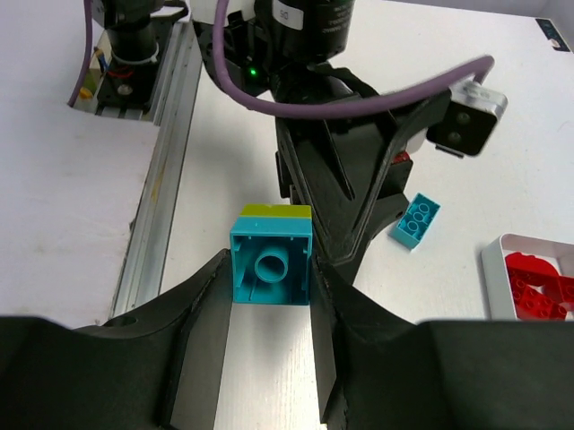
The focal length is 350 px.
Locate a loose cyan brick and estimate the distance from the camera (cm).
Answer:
[416,220], 41.2 cm

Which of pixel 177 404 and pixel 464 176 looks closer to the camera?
pixel 177 404

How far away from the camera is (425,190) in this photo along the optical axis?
465 mm

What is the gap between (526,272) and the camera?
38.2 centimetres

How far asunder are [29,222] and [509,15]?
0.94m

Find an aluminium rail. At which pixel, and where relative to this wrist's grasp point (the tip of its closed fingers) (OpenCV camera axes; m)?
(167, 151), offset (-0.147, -0.104, 0.298)

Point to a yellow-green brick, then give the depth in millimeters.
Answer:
(275,212), 152 millimeters

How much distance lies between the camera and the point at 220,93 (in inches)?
20.17

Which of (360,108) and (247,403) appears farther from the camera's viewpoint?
(247,403)

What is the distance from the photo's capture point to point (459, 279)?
40.4 cm

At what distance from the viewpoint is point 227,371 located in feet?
1.07

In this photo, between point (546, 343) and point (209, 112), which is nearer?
point (546, 343)

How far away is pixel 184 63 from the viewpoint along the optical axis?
0.54 m

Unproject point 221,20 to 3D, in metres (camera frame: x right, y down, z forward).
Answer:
(-0.047, -0.145, 0.252)

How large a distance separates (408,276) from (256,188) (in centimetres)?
20.7

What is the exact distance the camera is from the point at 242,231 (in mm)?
133

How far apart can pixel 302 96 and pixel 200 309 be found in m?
0.20

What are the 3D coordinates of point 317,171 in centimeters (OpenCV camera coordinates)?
(1.6, -2.6, 18.4)

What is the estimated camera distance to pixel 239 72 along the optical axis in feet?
0.94

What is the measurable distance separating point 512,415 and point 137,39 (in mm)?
556
